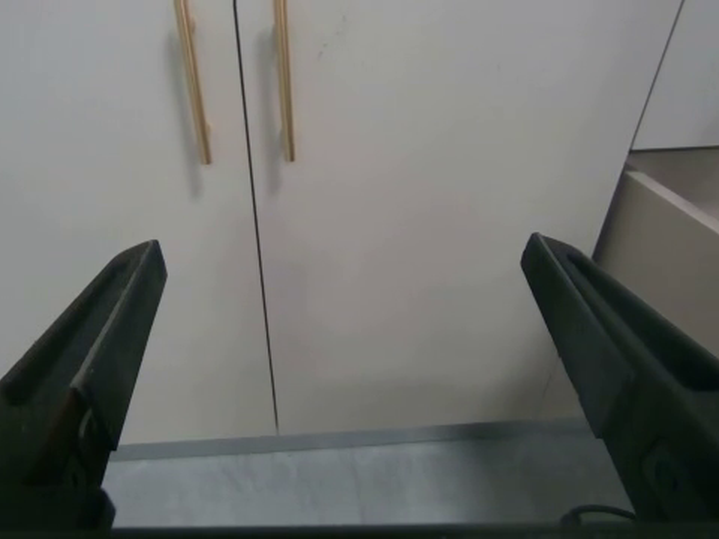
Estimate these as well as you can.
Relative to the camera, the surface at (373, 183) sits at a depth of 52 cm.
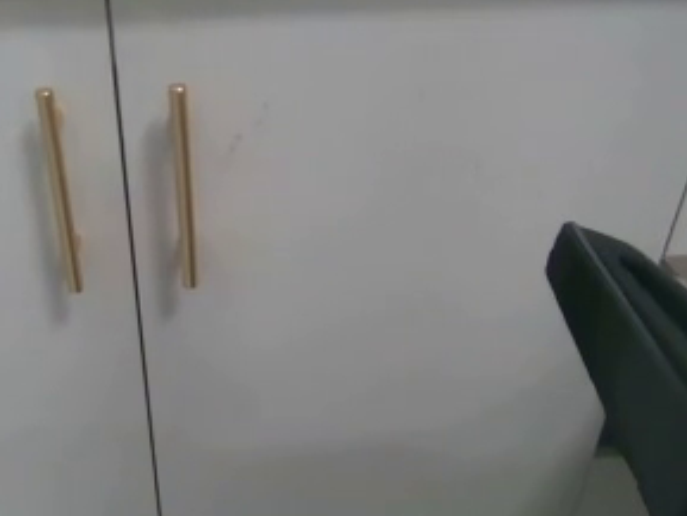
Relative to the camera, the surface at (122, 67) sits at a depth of 46 cm.
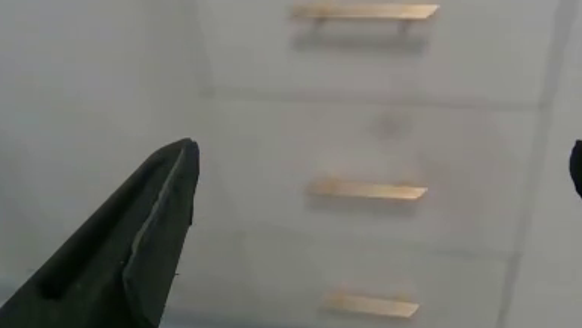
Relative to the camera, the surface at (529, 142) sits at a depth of 55 cm.
